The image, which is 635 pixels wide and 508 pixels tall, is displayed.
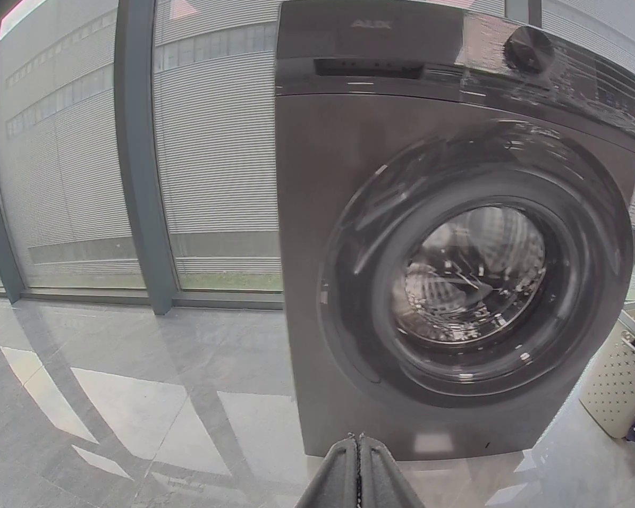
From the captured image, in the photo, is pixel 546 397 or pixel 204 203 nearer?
pixel 546 397

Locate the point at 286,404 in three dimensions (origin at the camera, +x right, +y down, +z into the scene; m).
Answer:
(-0.096, 0.424, 0.716)

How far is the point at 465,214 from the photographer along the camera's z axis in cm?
33.8

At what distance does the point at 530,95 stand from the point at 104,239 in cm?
166.1

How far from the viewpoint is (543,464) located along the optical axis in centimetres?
42.3

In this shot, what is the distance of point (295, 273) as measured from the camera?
1.255 feet

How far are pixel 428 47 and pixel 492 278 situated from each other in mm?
326

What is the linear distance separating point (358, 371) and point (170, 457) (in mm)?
573

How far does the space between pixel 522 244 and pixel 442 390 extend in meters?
0.264

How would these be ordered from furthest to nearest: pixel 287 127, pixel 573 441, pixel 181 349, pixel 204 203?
pixel 204 203 > pixel 181 349 > pixel 573 441 > pixel 287 127

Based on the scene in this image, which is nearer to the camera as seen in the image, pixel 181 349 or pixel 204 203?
pixel 181 349

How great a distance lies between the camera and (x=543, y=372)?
0.336 m

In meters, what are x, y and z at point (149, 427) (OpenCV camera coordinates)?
(-0.491, 0.465, 0.627)

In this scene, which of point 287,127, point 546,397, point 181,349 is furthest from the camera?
point 181,349

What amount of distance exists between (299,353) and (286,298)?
9.9 centimetres

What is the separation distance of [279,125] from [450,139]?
0.195 meters

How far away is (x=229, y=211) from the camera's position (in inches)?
45.65

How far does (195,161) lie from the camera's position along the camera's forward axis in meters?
1.102

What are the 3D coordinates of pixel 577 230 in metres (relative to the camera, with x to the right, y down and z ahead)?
(0.337, -0.044, 0.272)

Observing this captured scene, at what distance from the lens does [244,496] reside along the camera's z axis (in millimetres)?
462

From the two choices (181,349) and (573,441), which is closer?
(573,441)

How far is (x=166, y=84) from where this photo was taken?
3.304ft

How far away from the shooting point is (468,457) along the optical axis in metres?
0.487
